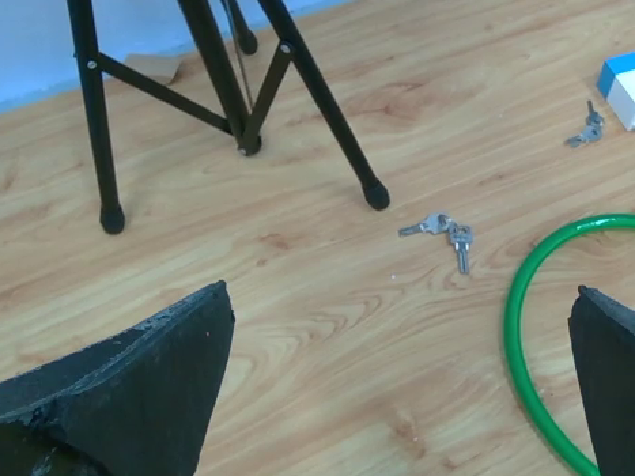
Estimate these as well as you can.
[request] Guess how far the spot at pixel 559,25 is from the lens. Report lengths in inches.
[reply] 22 inches
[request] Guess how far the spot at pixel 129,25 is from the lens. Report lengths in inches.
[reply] 23 inches
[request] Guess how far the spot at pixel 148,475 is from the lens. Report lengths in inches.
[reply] 4 inches
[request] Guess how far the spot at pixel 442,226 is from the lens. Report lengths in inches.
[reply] 18 inches
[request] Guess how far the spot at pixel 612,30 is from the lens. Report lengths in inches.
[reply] 21 inches
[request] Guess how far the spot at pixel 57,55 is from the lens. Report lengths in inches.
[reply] 23 inches
